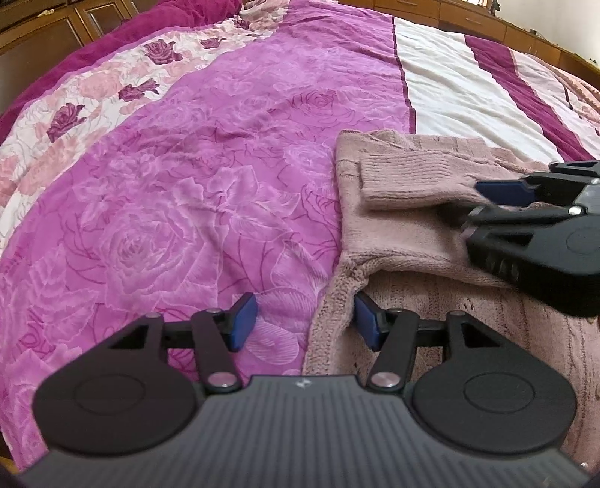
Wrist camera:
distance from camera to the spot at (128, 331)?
0.076 m
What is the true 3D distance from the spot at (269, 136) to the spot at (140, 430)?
0.288 m
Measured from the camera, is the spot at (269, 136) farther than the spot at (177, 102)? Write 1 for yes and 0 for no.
0
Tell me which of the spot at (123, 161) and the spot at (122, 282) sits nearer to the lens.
the spot at (122, 282)
